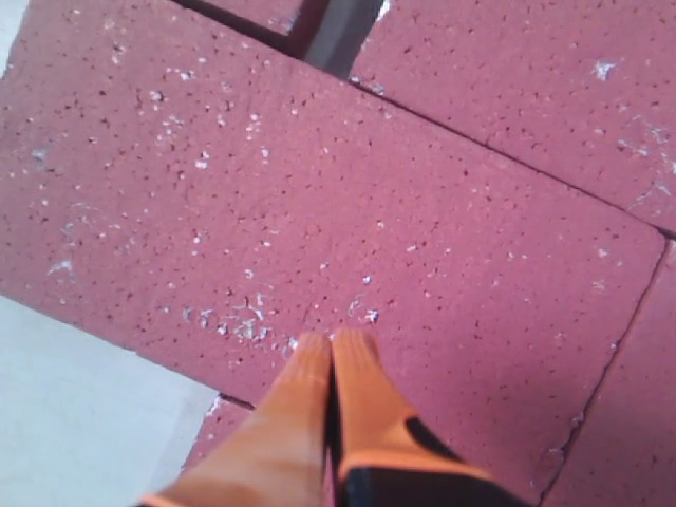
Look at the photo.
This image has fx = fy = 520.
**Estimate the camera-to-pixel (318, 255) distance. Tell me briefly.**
In camera coordinates, pixel (318, 255) has a depth of 18.6 centimetres.

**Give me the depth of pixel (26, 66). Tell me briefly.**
In this image, the depth of pixel (26, 66) is roughly 18.2 centimetres.

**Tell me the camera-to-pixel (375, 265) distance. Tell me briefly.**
Pixel (375, 265) lies at roughly 18.6 centimetres from the camera.

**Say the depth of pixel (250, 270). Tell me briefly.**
Relative to the camera, pixel (250, 270) sits at a depth of 18.7 centimetres.

